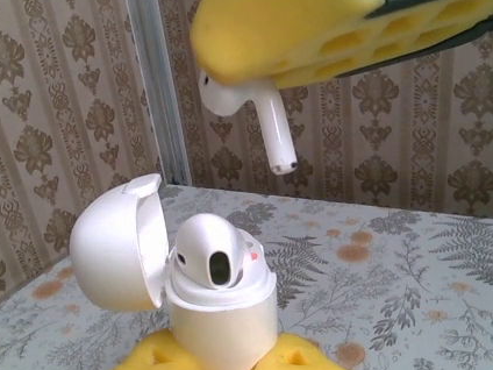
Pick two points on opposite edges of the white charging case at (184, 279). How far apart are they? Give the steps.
True size ≈ 4.1 cm
Endpoints: (91, 202), (269, 349)
Size in the image = √((269 − 91)² + (349 − 202)²) = 231 px
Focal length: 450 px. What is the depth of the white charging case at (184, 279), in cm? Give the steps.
Depth = focal length × true size ÷ size in the image = 450 × 4.1 ÷ 231 = 8.0 cm
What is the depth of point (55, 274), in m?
0.650
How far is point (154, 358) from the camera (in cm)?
7.8
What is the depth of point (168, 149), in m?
0.906
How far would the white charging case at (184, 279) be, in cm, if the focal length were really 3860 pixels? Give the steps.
Depth = focal length × true size ÷ size in the image = 3860 × 4.1 ÷ 231 = 68.5 cm
